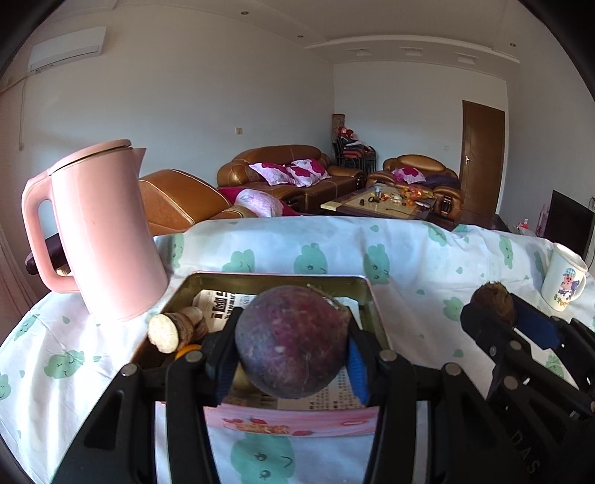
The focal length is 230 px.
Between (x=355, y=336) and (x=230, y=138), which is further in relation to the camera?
(x=230, y=138)

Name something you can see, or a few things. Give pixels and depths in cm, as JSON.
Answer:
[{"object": "round purple fruit", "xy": [292, 341], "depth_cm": 7.8}, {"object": "open tin box", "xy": [275, 279], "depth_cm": 24.3}, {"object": "pink kettle", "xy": [100, 231], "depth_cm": 18.5}]

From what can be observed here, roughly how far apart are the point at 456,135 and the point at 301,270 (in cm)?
446.2

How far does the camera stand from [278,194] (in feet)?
6.635

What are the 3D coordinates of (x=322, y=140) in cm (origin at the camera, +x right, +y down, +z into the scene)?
(58.9, -215.1, 389.4)

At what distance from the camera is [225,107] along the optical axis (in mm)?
2227

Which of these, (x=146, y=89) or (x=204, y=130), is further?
(x=204, y=130)

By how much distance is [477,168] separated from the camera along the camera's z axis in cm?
287.6

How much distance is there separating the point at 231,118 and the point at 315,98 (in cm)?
198.2

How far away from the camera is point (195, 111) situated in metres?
1.952

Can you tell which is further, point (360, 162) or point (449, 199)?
point (360, 162)

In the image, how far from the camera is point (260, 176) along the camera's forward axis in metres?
2.348

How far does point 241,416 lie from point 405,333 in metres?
0.180

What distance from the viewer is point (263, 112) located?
269.1 centimetres

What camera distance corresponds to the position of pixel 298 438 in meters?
0.126

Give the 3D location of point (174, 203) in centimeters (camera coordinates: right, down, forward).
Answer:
(-57.0, -24.7, 98.7)

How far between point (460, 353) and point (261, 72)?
11.503ft

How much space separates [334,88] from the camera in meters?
3.748
